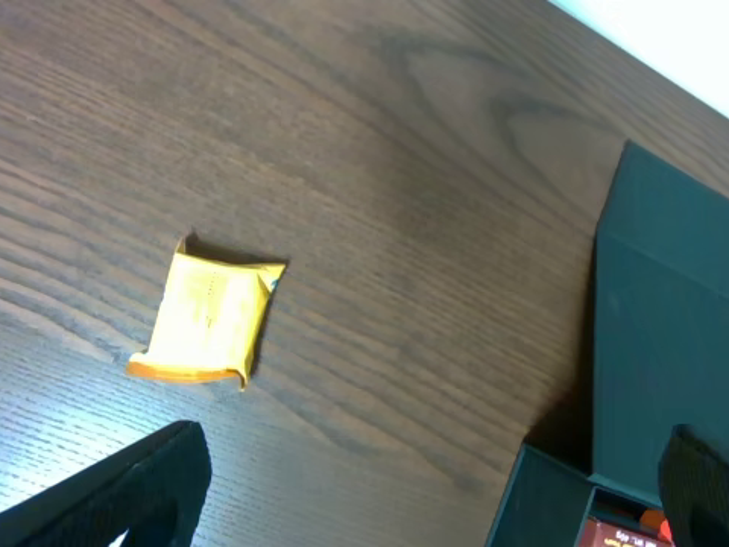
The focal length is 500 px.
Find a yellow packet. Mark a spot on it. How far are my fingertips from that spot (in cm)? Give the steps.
Where the fingertips would meet: pixel (425, 449), depth ≈ 9.5 cm
Yellow packet: pixel (216, 294), depth ≈ 27.2 cm
Forward = object depth − fingertip depth = 27.2 − 9.5 = 17.7 cm
Right of the fingertips ≈ -11.7 cm
Down from the fingertips ≈ -2.3 cm
Straight-line distance = √(forward² + right² + down²) = √(17.7² + (-11.7)² + (-2.3)²) = 21.3 cm
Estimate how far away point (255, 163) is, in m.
0.305
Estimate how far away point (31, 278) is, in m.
0.268
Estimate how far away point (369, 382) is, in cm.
31.7
